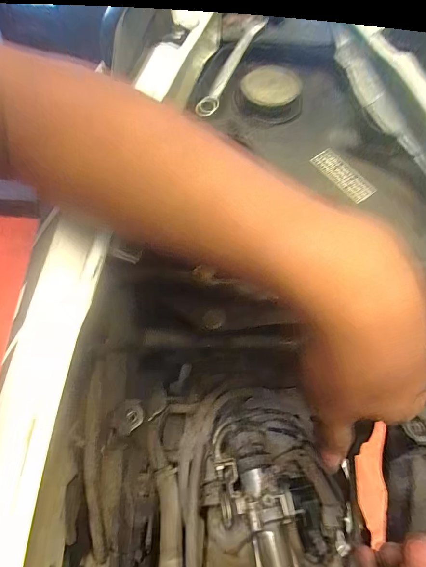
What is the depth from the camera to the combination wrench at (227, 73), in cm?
31.3
